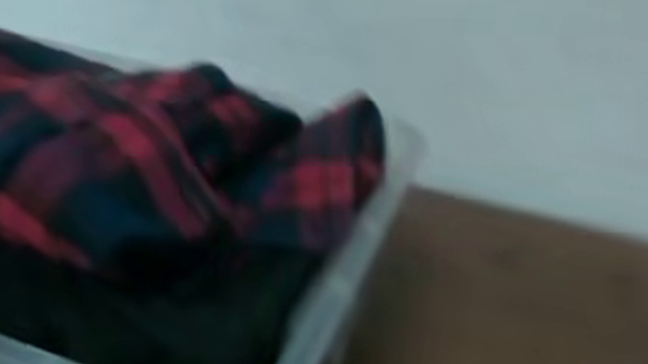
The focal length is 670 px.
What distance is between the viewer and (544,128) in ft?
1.951

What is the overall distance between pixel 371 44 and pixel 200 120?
1.077 ft

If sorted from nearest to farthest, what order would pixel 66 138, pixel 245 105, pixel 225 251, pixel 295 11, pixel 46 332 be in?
pixel 46 332
pixel 66 138
pixel 225 251
pixel 245 105
pixel 295 11

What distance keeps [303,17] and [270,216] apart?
0.357 metres

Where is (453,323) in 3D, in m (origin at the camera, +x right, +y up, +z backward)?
(0.088, -0.096, -0.464)

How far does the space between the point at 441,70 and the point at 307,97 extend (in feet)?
0.437

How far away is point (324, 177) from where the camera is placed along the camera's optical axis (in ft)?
1.052

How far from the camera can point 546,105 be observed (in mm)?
586

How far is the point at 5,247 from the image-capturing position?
259mm

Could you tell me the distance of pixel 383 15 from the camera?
1.961 feet

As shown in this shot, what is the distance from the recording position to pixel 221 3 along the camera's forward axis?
0.641 m

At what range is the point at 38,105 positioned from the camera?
0.285 metres

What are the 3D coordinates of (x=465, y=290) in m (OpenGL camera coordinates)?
(0.105, -0.080, -0.501)

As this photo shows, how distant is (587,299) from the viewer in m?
0.509

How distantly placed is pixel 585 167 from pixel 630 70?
9.4cm

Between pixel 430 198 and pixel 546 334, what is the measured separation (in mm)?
193

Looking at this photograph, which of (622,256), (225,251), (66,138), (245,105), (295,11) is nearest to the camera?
(66,138)

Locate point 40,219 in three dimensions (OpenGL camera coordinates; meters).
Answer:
(-0.104, -0.013, -0.245)

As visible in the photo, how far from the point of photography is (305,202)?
311 mm

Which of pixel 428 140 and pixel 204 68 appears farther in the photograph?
pixel 428 140

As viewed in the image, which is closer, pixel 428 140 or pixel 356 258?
pixel 356 258

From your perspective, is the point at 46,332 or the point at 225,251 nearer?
the point at 46,332
